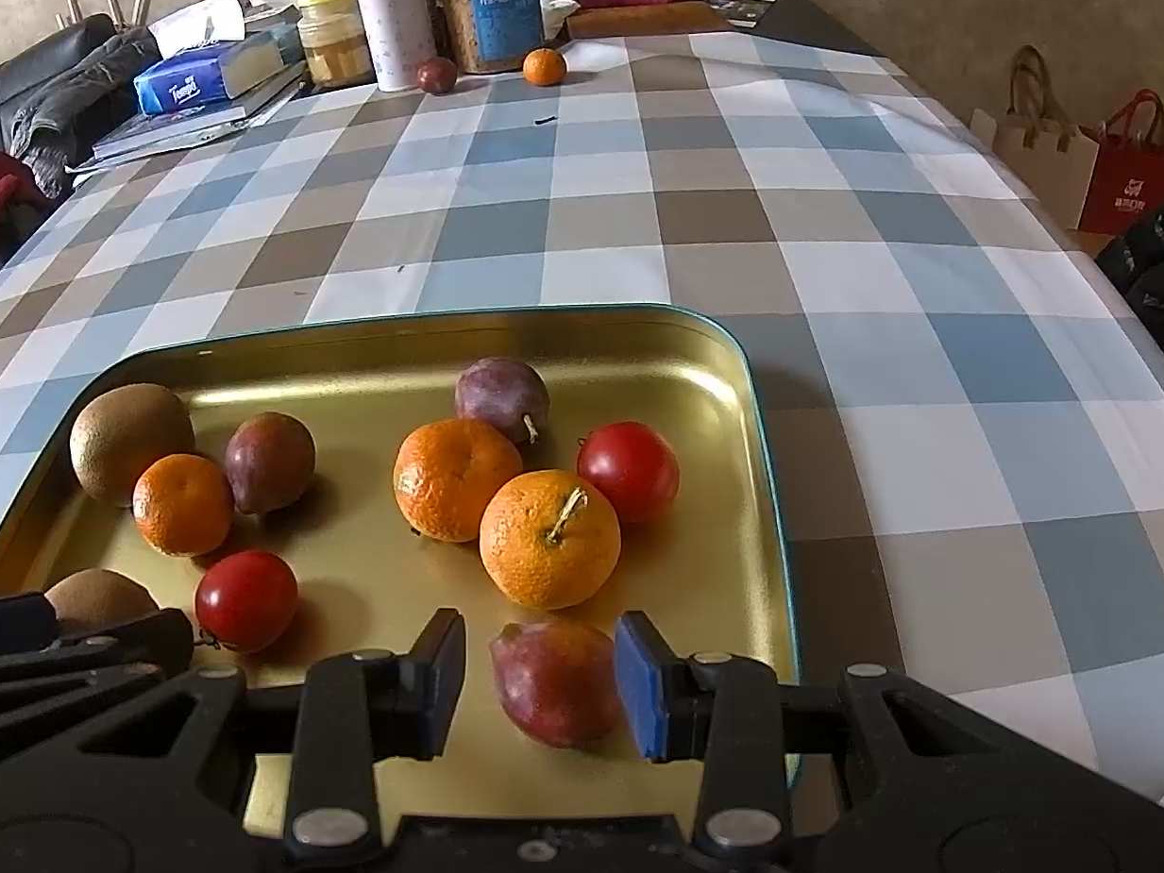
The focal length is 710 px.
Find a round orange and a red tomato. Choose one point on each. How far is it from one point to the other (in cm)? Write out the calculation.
Round orange: at (184, 505), depth ≈ 23.9 cm
Red tomato: at (630, 462), depth ≈ 22.6 cm
Gap across the image ≈ 16.2 cm
Depth gap = 23.9 - 22.6 = 1.3 cm
Straight-line distance = √(gap across the image² + depth gap²) = √(16.2² + 1.3²) = 16.3 cm
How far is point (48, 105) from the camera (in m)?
0.73
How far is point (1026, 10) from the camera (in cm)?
125.3
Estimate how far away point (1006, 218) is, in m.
0.36
